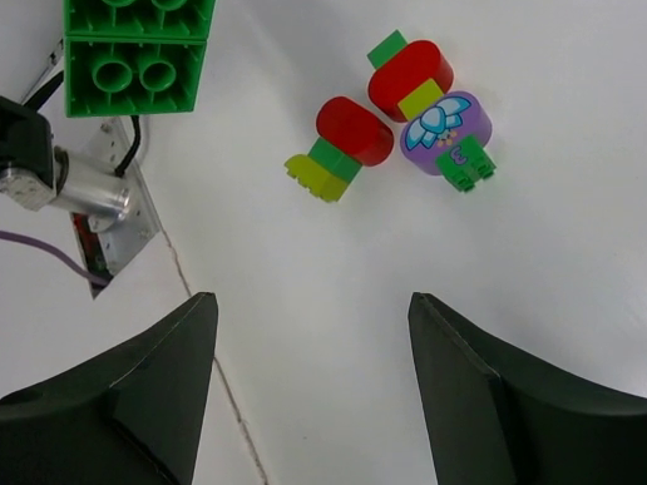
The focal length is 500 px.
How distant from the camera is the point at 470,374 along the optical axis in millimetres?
93

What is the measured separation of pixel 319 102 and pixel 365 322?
209 millimetres

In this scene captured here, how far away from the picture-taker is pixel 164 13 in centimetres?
16.2

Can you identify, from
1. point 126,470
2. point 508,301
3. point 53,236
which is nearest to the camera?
point 126,470

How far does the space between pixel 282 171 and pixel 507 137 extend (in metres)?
0.204

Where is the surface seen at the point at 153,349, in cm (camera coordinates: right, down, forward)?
(-3.4, 2.1, 9.8)

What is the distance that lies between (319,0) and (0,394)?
0.634m

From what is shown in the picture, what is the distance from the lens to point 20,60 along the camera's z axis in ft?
2.525

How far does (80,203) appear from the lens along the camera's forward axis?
540mm

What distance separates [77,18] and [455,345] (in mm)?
147

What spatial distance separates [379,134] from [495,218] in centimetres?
11.0

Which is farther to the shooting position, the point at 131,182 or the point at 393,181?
the point at 131,182

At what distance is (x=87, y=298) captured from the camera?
0.587 metres

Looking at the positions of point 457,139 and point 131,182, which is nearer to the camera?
point 457,139

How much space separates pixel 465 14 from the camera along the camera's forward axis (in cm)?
39.3

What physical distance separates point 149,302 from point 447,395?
467 millimetres

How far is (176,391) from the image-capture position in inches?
4.13

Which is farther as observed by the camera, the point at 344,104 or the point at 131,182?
the point at 131,182

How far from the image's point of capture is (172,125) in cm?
56.9

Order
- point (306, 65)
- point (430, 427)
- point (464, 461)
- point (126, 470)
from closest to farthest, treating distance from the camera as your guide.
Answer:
point (126, 470) < point (464, 461) < point (430, 427) < point (306, 65)

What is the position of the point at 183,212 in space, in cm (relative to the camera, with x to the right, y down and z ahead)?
(-15.0, -3.2, 52.8)

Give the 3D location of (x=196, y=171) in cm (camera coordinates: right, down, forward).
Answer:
(-13.8, -7.7, 53.1)

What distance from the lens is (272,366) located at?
0.427 meters
